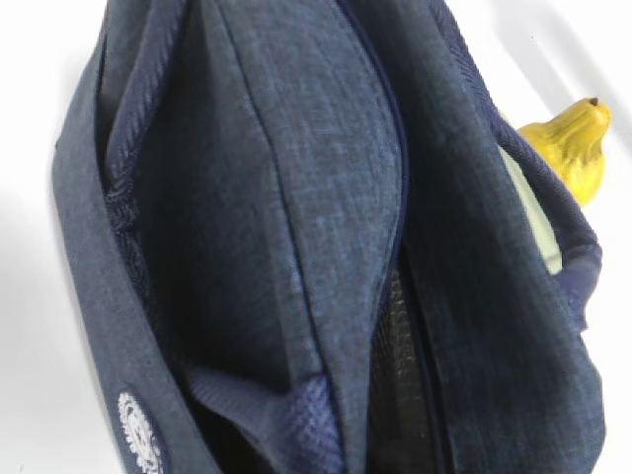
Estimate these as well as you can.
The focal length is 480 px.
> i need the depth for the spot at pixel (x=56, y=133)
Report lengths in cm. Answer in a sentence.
Looking through the camera, the spot at pixel (x=56, y=133) is about 28.9 centimetres away.
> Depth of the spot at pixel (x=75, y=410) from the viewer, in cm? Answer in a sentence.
The camera sees the spot at pixel (x=75, y=410) at a depth of 24.6 centimetres.
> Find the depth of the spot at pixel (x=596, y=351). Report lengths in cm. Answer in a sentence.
The distance between the lens and the spot at pixel (x=596, y=351) is 38.1 centimetres.
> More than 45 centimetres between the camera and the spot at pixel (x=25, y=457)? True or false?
False
